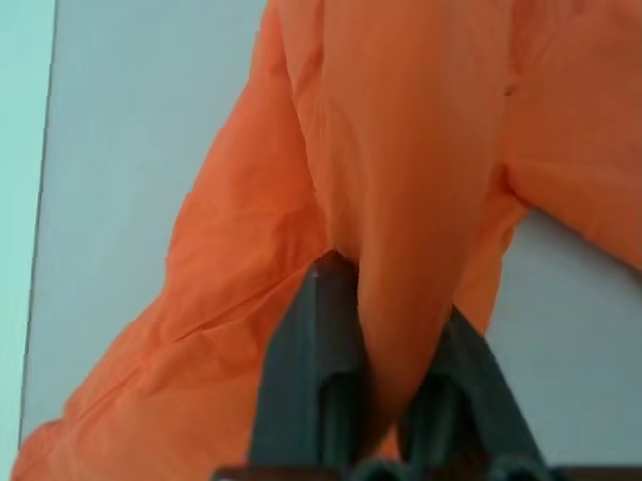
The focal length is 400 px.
**Question:** What's the length of the vector from the point at (569, 20) to the point at (443, 169), in mm? Roughly is fine.
**Answer:** The segment joining the point at (569, 20) and the point at (443, 169) has a length of 153 millimeters.

**Question:** Estimate how far the point at (532, 246) lies from the point at (42, 258) in the physical scene. Give it in mm. Roughly is fine.
**Answer:** The distance from the point at (42, 258) to the point at (532, 246) is 256 millimeters.

**Question:** How much distance separates the camera from the point at (487, 371), in mm? Roughly is fine.
**Answer:** The depth of the point at (487, 371) is 62 millimeters.

**Question:** Could you check which is nearer to the camera, the point at (569, 20) or the point at (42, 258)?
**Answer:** Comparing the point at (569, 20) and the point at (42, 258), the smaller distance from the camera belongs to the point at (569, 20).

